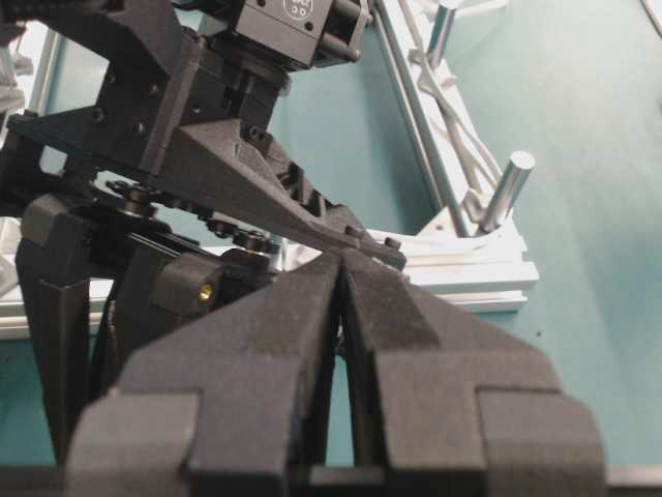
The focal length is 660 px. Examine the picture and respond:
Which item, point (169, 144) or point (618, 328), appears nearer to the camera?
point (169, 144)

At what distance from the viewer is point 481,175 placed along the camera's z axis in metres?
0.40

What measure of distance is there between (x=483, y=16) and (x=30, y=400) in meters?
0.48

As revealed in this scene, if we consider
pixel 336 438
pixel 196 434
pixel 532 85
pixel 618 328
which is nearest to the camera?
pixel 196 434

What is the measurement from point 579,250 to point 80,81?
0.35 metres

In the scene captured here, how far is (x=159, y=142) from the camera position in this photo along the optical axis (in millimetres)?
171

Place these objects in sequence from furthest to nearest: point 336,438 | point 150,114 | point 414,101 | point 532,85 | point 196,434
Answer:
point 532,85
point 414,101
point 336,438
point 150,114
point 196,434

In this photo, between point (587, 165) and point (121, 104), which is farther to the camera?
point (587, 165)

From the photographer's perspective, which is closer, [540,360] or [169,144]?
[540,360]

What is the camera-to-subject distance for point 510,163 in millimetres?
327

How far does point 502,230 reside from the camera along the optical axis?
362 millimetres

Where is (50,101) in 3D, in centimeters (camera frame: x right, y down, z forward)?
(-18.0, -9.5, 43.9)

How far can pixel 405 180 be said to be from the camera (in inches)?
16.78

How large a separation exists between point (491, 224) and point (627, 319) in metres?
0.10

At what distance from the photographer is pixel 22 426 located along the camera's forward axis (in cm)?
29.0

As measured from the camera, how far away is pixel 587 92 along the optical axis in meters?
0.52

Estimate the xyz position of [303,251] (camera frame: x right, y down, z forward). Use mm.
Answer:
(-8, 3, 338)

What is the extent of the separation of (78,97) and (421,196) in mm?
240

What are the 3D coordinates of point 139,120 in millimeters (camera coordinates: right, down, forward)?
(-46, -32, 169)

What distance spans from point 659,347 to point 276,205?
28.0cm

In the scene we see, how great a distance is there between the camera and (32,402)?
0.979ft

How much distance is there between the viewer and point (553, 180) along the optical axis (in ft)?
1.46

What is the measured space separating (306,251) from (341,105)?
0.17 metres
